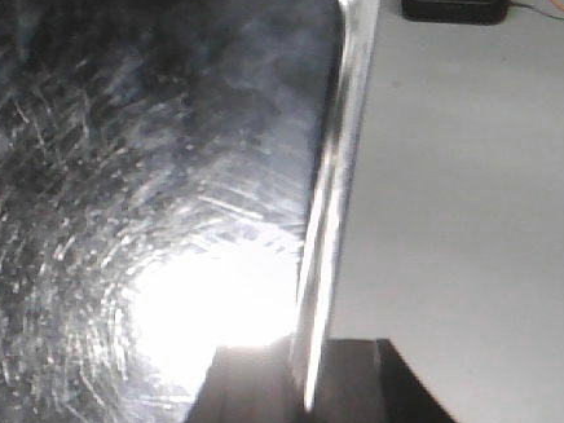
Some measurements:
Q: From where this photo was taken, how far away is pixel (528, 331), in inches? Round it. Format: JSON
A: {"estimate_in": 41}
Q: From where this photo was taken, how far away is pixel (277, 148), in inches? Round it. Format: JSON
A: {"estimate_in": 6}
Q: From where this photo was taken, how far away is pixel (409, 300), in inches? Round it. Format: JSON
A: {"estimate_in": 44}
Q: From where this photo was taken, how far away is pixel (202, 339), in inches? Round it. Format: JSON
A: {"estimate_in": 6}
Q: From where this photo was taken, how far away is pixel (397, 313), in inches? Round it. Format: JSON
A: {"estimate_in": 44}
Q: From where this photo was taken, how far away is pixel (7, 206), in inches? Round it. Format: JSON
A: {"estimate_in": 6}
